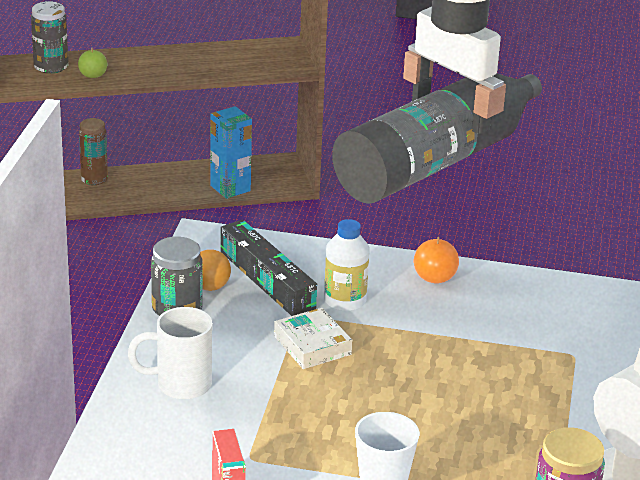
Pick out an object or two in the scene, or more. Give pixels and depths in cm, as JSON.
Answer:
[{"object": "bottle", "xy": [423, 137], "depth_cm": 197.0}, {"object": "box", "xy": [312, 338], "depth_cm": 222.3}]

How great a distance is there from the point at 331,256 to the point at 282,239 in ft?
0.636

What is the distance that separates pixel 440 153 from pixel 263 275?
1.446 feet

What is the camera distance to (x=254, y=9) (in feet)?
15.737

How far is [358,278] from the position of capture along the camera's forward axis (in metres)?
2.301

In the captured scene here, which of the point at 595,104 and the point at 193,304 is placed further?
the point at 595,104

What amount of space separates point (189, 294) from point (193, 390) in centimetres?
16.9

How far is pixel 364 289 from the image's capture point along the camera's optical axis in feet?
7.620

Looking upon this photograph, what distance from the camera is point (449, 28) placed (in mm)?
1955

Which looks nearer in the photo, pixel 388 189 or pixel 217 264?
pixel 388 189

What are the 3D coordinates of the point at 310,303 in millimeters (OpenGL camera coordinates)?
(-13, -86, -2310)

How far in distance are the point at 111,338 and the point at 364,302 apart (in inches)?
48.39

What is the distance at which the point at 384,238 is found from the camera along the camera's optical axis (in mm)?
3817

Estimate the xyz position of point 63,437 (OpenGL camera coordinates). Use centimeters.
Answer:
(-40.7, -31.3, -271.3)

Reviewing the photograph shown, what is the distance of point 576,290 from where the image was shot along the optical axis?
2.387m

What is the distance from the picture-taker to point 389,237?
12.536ft

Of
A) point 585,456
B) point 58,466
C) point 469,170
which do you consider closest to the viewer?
point 585,456

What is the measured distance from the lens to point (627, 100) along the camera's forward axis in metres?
4.418
